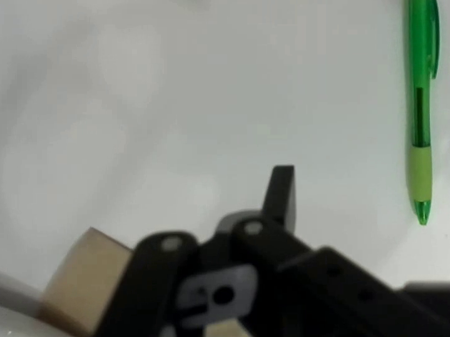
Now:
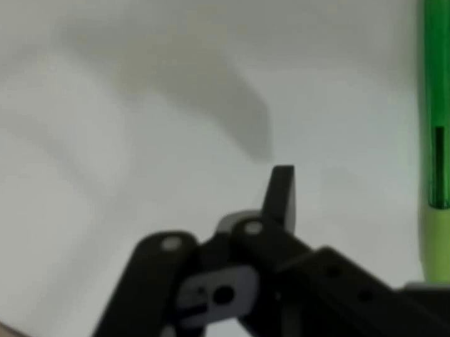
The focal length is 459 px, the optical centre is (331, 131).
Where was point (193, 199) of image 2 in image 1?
[243, 141]
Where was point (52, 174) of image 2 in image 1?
[144, 122]
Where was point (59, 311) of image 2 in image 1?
[145, 223]
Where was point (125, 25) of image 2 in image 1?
[198, 16]
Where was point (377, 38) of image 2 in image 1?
[375, 25]
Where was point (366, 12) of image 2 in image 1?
[367, 6]
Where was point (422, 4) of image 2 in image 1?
[407, 1]
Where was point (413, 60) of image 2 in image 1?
[400, 40]
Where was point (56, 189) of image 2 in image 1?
[146, 133]
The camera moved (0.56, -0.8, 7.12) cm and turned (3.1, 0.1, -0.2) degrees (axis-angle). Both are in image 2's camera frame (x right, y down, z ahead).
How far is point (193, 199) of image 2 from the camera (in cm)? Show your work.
In image 1: (243, 141)
Lens distortion: small
Corrected for the turn = (243, 141) rotated by (-3.1, -0.1, 0.2) degrees = (242, 166)
Disparity in x = 242 - 193 = 49 px
Pixels from centre = 242 - 331 = -89 px
Depth = (focal length * move right - pixels from centre * move ahead) / disparity = (459 * 0.56 - (-89) * 7.12) / 49 = (257.04 - (-633.68)) / 49 = 890.72 / 49 = 18.2 cm
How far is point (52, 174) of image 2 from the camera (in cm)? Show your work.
In image 1: (144, 122)
Lens distortion: small
Corrected for the turn = (144, 122) rotated by (-3.1, -0.1, 0.2) degrees = (143, 146)
Disparity in x = 143 - 52 = 91 px
Pixels from centre = 143 - 331 = -188 px
Depth = (focal length * move right - pixels from centre * move ahead) / disparity = (459 * 0.56 - (-188) * 7.12) / 91 = (257.04 - (-1338.56)) / 91 = 1595.6 / 91 = 17.5 cm
